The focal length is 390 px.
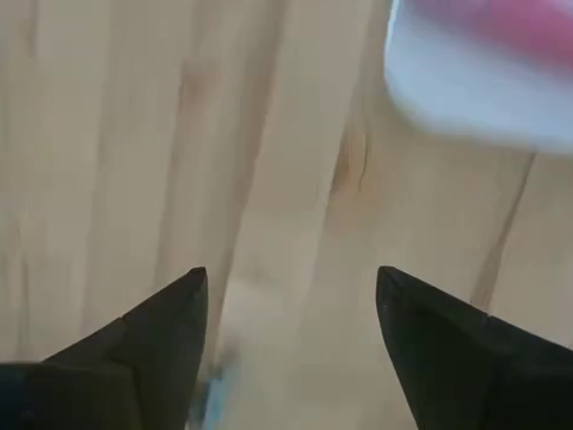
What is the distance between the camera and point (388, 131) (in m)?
0.200

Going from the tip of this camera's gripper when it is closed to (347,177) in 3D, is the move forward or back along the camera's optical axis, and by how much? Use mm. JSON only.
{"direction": "forward", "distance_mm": 97}

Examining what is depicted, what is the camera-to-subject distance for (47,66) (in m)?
0.215

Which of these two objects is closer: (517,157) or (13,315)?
(517,157)

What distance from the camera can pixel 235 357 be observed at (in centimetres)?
23.2

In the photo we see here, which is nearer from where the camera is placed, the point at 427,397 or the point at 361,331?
the point at 427,397

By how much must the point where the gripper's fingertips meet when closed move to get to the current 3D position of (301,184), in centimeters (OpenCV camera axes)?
(0.5, -3.6, 10.0)

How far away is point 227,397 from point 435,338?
19.3 cm

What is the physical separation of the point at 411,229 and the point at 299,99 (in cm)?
9.0

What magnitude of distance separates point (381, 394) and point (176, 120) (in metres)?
0.196

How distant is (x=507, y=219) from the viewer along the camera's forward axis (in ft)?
0.660

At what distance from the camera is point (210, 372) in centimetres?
23.6

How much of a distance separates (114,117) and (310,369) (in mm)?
186

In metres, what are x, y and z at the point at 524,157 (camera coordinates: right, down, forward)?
(0.115, -0.028, 0.195)

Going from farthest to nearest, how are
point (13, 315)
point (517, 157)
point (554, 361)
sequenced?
1. point (13, 315)
2. point (517, 157)
3. point (554, 361)

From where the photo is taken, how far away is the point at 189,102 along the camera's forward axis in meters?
0.209

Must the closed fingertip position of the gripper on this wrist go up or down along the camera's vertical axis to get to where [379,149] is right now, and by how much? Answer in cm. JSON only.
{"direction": "up", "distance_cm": 5.3}

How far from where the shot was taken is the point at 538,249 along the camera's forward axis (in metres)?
0.202

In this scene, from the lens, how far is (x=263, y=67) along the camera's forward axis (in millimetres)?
202

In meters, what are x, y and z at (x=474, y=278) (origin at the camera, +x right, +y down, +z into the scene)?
(0.097, 0.033, 0.208)

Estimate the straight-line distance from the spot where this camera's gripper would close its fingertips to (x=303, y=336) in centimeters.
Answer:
12.6

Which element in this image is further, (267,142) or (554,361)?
(267,142)

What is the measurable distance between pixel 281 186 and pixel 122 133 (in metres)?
0.097

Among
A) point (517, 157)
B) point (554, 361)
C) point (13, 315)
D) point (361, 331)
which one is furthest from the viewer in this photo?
point (13, 315)

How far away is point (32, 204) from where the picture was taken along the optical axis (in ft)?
0.757

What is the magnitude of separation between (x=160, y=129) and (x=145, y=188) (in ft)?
0.115

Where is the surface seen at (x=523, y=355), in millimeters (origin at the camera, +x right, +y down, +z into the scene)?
(38, 22, 64)
